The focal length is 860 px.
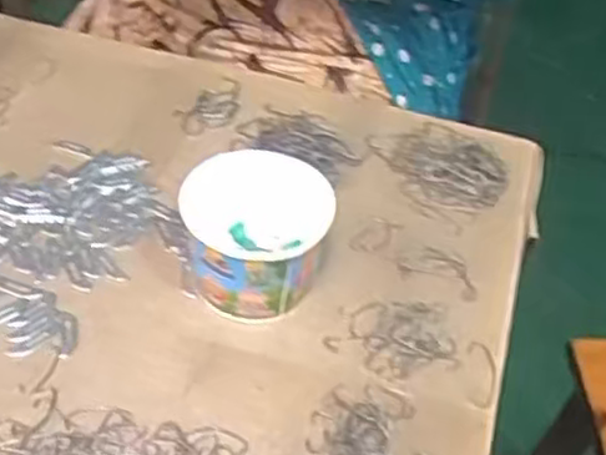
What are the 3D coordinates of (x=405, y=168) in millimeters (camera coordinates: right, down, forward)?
(80, -46, 672)

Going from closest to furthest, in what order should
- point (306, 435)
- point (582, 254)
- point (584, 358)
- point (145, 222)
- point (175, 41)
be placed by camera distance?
1. point (306, 435)
2. point (145, 222)
3. point (584, 358)
4. point (175, 41)
5. point (582, 254)

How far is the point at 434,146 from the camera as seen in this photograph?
68.5cm

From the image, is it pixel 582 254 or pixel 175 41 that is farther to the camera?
pixel 582 254

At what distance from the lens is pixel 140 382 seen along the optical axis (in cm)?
52.2

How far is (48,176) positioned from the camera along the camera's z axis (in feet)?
2.07

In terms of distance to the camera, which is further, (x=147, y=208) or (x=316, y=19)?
(x=316, y=19)

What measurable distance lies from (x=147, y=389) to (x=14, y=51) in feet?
1.17

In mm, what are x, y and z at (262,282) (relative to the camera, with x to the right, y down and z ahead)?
(-25, 33, 522)

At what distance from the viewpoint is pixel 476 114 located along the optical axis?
5.659ft

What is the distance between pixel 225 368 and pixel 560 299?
1777 millimetres

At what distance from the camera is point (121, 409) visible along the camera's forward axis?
1.667 ft

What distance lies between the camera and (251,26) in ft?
2.66

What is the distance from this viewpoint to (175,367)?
0.53 m

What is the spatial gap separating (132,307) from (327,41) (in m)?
0.36

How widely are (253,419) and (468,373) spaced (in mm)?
140

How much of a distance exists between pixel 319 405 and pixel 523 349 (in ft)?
5.74

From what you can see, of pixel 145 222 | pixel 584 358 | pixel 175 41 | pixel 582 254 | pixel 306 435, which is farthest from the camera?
pixel 582 254

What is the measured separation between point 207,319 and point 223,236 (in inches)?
2.71

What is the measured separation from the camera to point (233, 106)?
0.71 m

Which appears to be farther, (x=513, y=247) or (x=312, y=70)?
(x=312, y=70)

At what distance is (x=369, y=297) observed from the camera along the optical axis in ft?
1.90

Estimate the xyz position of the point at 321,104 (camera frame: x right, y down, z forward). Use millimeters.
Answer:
(15, -104, 720)
